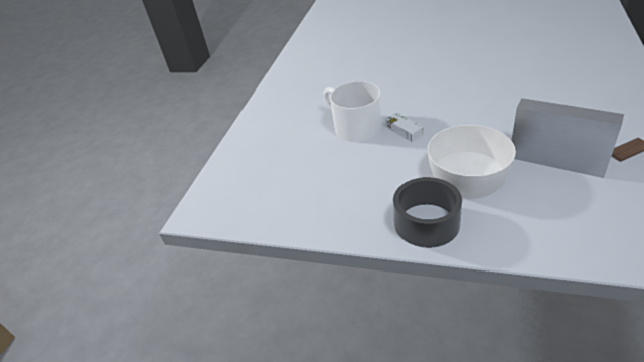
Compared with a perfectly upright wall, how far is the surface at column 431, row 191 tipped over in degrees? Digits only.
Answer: 0
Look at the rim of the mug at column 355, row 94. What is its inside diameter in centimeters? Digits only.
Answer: 8.5
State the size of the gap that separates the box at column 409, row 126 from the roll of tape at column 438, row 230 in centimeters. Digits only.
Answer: 14.8
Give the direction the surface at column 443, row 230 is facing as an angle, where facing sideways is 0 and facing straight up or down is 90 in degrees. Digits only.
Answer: 0
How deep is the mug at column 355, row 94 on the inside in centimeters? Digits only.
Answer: 6.5
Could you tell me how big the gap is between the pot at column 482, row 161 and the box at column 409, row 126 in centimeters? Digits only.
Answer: 6.8
